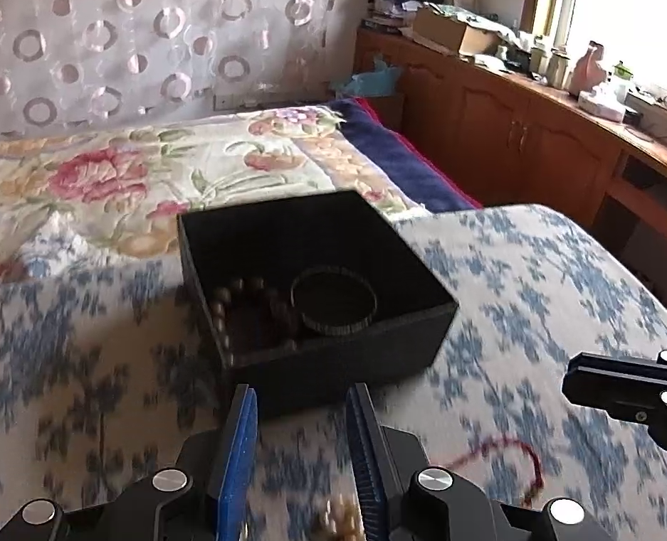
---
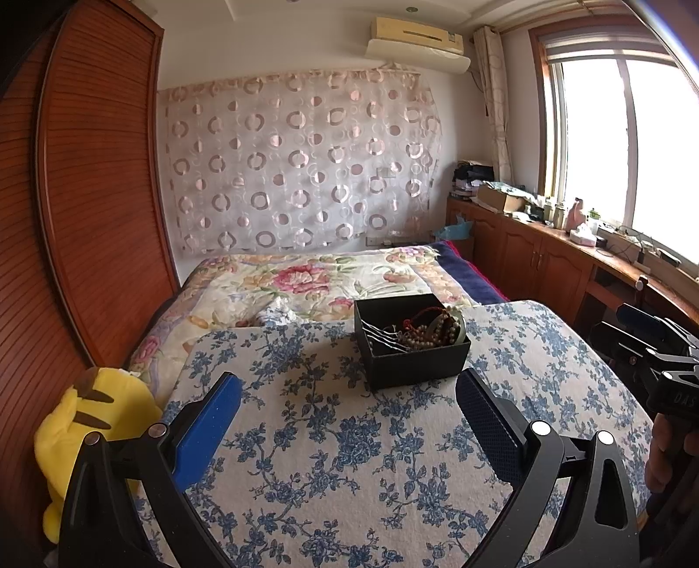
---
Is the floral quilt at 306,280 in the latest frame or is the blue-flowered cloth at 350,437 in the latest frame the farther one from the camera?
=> The floral quilt.
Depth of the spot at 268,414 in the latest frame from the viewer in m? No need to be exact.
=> Approximately 0.3 metres.
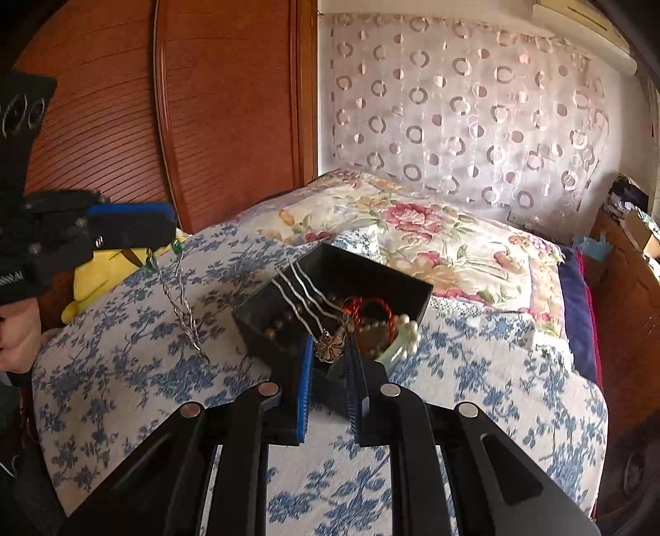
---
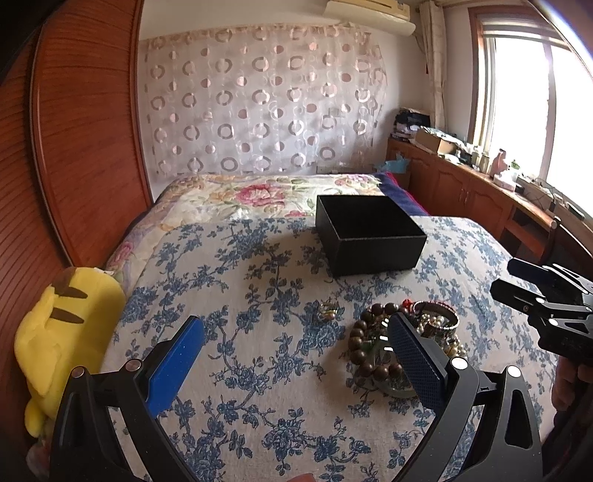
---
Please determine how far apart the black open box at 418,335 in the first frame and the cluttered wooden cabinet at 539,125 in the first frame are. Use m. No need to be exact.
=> Approximately 1.4 metres.
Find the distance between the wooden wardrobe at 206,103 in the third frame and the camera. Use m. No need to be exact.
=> Approximately 0.7 metres.
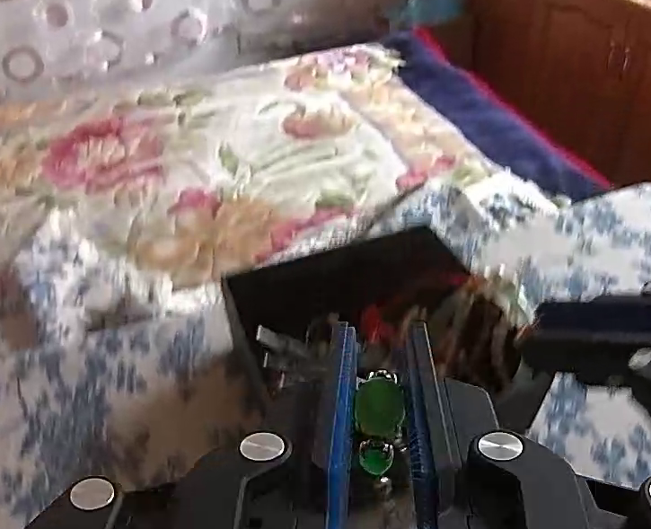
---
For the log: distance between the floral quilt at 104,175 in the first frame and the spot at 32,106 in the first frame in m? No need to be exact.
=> Approximately 1.1 metres.
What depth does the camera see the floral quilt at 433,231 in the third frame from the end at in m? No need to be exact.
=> Approximately 1.0 metres.
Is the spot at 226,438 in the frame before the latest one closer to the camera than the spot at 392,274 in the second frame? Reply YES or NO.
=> YES.
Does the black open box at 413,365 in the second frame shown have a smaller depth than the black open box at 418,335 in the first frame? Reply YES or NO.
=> NO.
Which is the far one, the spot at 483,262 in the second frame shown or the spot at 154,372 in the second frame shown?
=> The spot at 483,262 in the second frame shown.
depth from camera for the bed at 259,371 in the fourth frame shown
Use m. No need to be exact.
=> Approximately 0.2 metres.
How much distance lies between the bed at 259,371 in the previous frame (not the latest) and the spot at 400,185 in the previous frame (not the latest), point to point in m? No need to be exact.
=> Approximately 2.0 metres.
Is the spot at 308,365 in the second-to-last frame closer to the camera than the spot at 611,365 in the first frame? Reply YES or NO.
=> NO.
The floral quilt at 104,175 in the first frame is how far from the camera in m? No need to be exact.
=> Approximately 1.0 metres.
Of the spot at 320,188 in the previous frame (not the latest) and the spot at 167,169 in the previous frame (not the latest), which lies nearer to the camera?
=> The spot at 320,188 in the previous frame (not the latest).
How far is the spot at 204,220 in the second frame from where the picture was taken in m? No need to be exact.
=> Approximately 1.9 metres.
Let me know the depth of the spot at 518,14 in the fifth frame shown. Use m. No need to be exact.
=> Approximately 1.6 metres.
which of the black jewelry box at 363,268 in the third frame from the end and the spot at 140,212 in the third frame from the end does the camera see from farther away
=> The black jewelry box at 363,268 in the third frame from the end.
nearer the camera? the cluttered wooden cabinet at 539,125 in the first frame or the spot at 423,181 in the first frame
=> The spot at 423,181 in the first frame.
